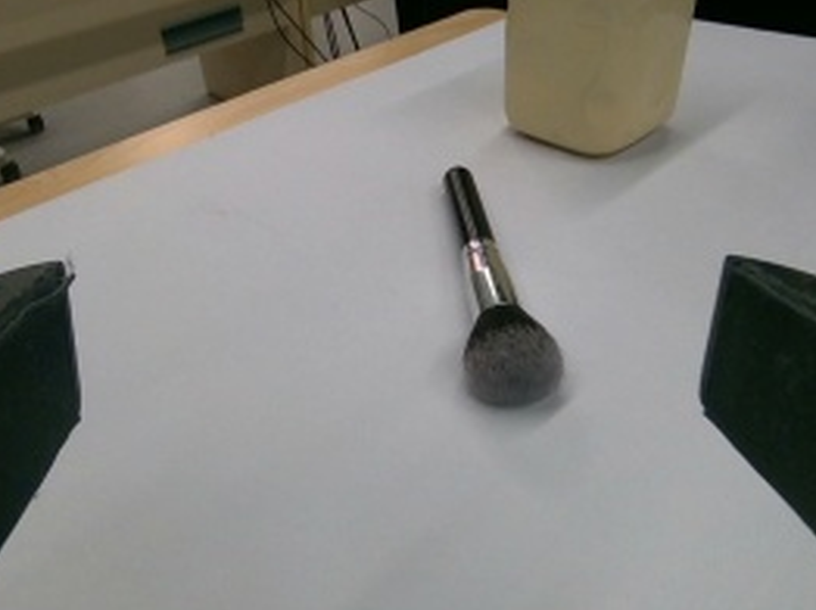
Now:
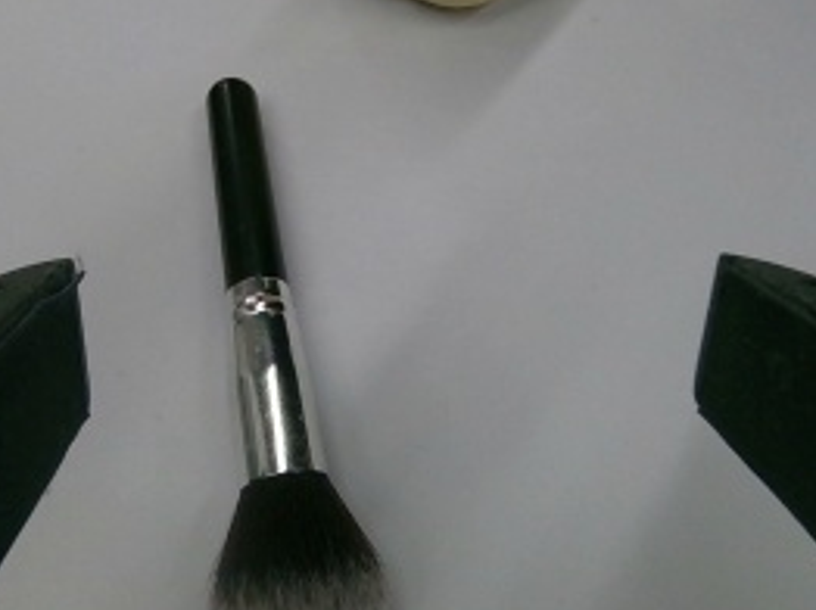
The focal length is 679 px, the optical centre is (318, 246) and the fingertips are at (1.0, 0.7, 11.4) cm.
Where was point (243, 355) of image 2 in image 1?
[474, 263]
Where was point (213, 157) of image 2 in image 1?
[449, 199]
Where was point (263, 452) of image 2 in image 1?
[487, 299]
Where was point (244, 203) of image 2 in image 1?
[469, 217]
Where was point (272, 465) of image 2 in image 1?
[492, 302]
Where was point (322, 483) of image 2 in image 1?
[520, 312]
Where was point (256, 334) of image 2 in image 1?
[480, 256]
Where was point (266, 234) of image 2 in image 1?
[484, 227]
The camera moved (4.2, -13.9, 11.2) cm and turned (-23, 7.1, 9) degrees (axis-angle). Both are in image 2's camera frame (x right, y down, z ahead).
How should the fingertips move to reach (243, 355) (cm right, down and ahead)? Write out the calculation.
In image 1: (474, 263)
Lens distortion: small
Corrected for the turn = (474, 263) rotated by (23, -7.1, -9) degrees = (374, -39)
Parallax in y = -39 - 355 = -394 px
Pixels from centre = -39 - 246 = -285 px
Depth = (focal length · move down - pixels from centre · move ahead) / parallax = (679 · (-13.9) - (-285) · 11.2) / (-394) = (-9438.1 - (-3192)) / (-394) = -6246.1 / (-394) = 15.9 cm
Right of the camera = (x - centre x) · depth / focal length = (243 - 318) · 15.9 / 679 = -1.8 cm
Down from the camera = (y - centre y) · depth / focal length = (355 - 246) · 15.9 / 679 = 2.6 cm
From the fingertips = (right, down, depth) - fingertips = (-1.8, 2.6, 15.9) - (1.0, 0.7, 11.4) = (-2.8, 1.9, 4.5) cm
Between the fingers? no
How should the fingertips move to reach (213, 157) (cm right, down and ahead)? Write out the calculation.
In image 1: (449, 199)
Lens distortion: small
Corrected for the turn = (449, 199) rotated by (23, -7.1, -9) degrees = (340, -112)
Parallax in y = -112 - 157 = -269 px
Pixels from centre = -112 - 246 = -358 px
Depth = (focal length · move down - pixels from centre · move ahead) / parallax = (679 · (-13.9) - (-358) · 11.2) / (-269) = (-9438.1 - (-4009.6)) / (-269) = -5428.5 / (-269) = 20.2 cm
Right of the camera = (x - centre x) · depth / focal length = (213 - 318) · 20.2 / 679 = -3.1 cm
Down from the camera = (y - centre y) · depth / focal length = (157 - 246) · 20.2 / 679 = -2.6 cm
From the fingertips = (right, down, depth) - fingertips = (-3.1, -2.6, 20.2) - (1.0, 0.7, 11.4) = (-4.1, -3.3, 8.8) cm
Between the fingers? no
